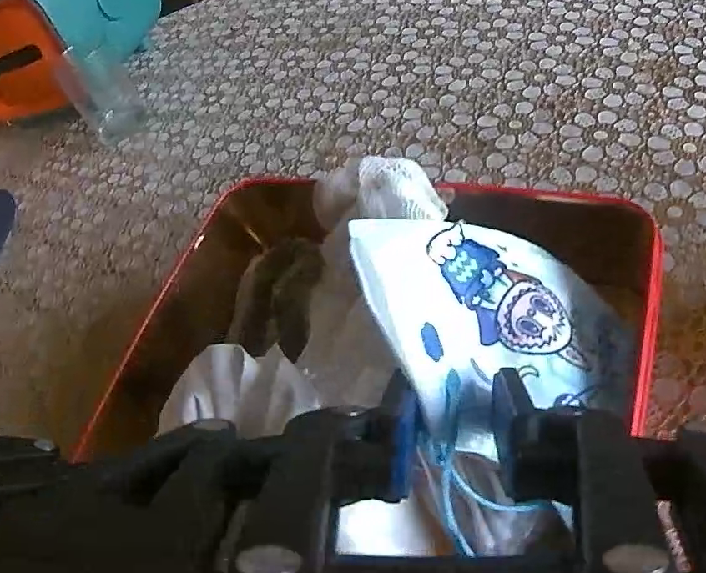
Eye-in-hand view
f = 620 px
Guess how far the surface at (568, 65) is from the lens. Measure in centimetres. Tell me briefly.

34.3 cm from the camera.

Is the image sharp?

No, it looks somewhat soft and grainy.

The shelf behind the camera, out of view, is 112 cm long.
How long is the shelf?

The shelf is 112 cm long.

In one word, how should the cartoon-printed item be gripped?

Gently

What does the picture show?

A gripper reaches over an open red-rimmed container holding crumpled white items and a white item with a cartoon print, on a flower-patterned surface.

